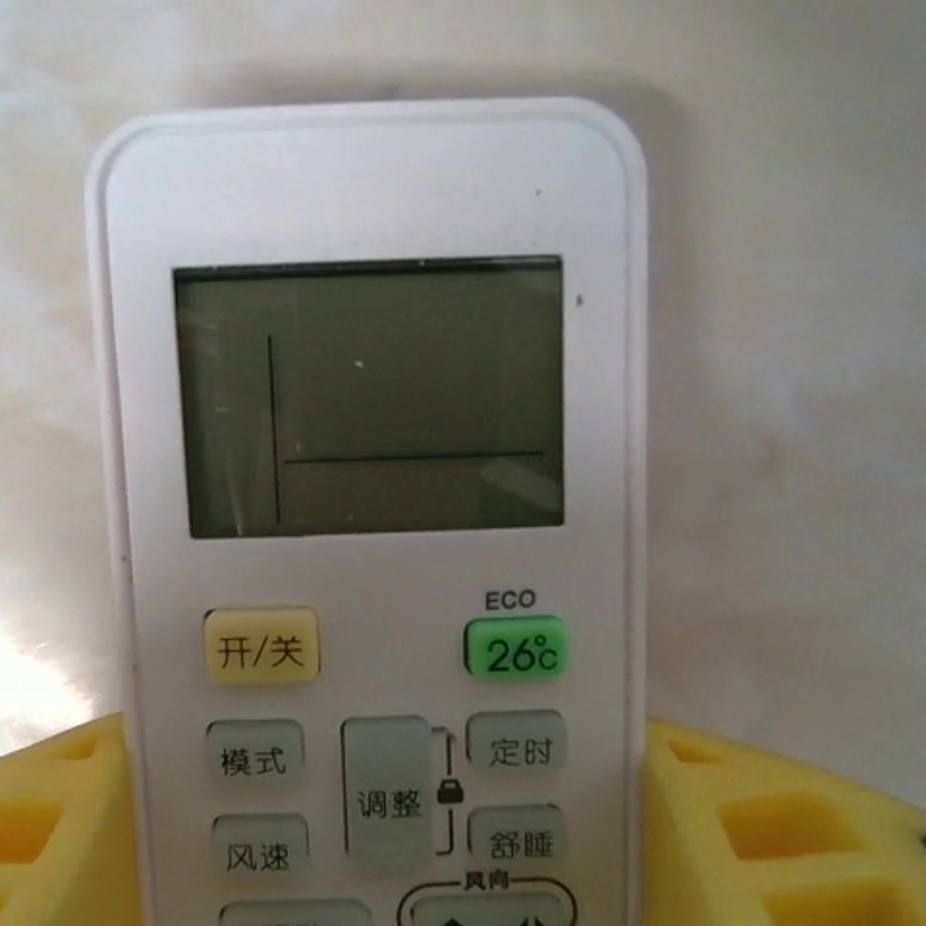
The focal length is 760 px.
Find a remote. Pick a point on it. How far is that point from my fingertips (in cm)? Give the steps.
Where the fingertips would meet: pixel (366, 757), depth ≈ 9.3 cm
Remote: pixel (371, 485), depth ≈ 7.5 cm
Forward = object depth - fingertip depth = 7.5 - 9.3 = -1.8 cm
Right of the fingertips ≈ 0.0 cm
Down from the fingertips ≈ -3.4 cm
Total distance = sqrt(forward^2 + right^2 + down^2) = sqrt((-1.8)^2 + 0.0^2 + (-3.4)^2) = 3.8 cm
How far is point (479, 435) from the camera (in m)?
0.075
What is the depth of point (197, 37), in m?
0.088
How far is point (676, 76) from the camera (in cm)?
8.8
